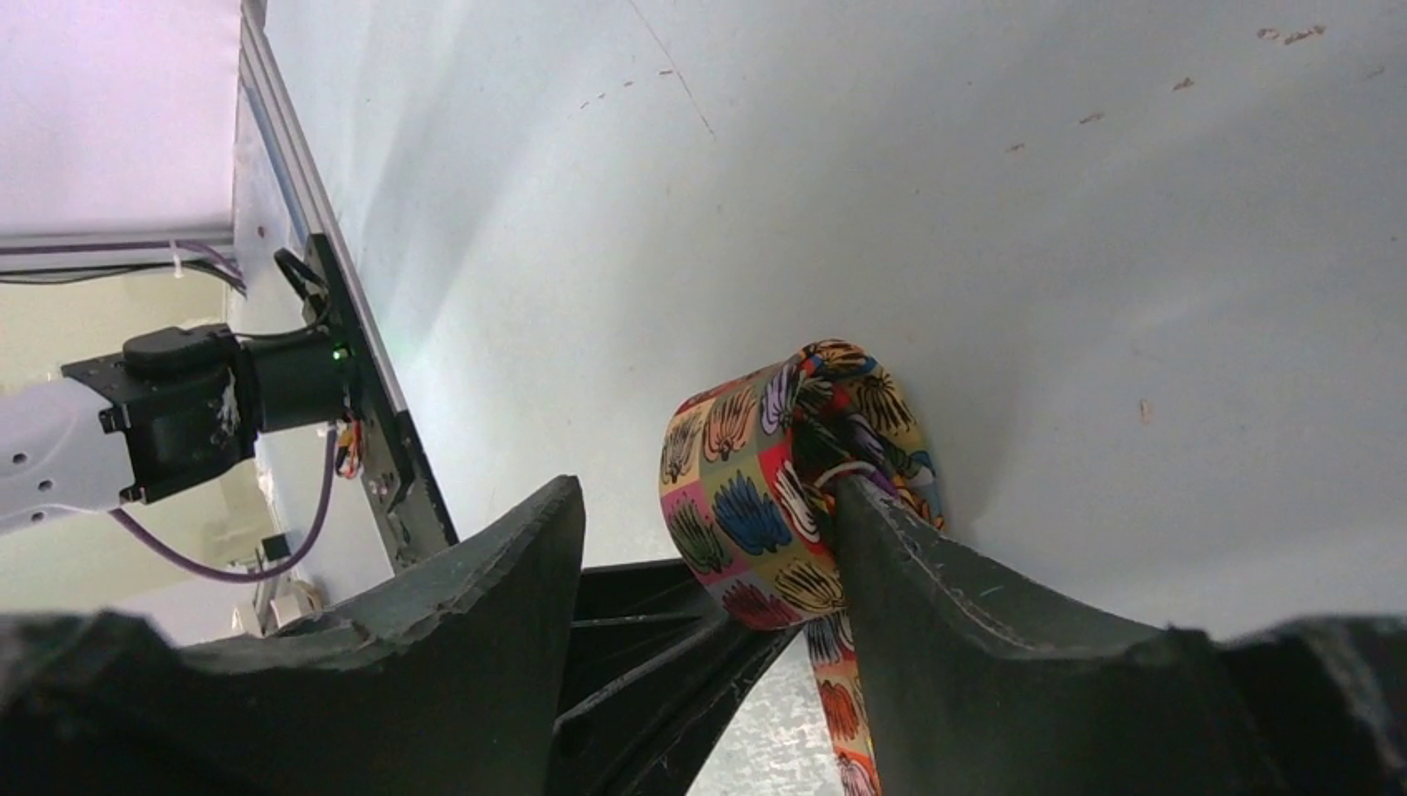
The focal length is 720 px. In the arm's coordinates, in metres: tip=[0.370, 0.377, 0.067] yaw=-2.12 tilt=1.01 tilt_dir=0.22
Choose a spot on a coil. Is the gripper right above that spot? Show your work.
Coil: at (747, 498)
Going straight down, the gripper lands at: (721, 479)
Error right in the image: about 0.006 m
Error up in the image: about -0.002 m
Image right, in the arm's axes = (cos(yaw), sin(yaw)) = (cos(-2.12), sin(-2.12)) = (-0.522, -0.853)
Image up, in the arm's axes = (-sin(yaw), cos(yaw)) = (0.853, -0.522)
Move = error right * image right + error up * image up = 0.006 * (-0.522, -0.853) + (-0.002) * (0.853, -0.522) = (-0.005, -0.004) m
Goal = tip + move = (0.370, 0.377) + (-0.005, -0.004) = (0.365, 0.373) m
Distance to move = sqrt((-0.005)^2 + (-0.004)^2) = 0.006 m
Lined up (within 0.02 m)? 0.006 < 0.02, so yes
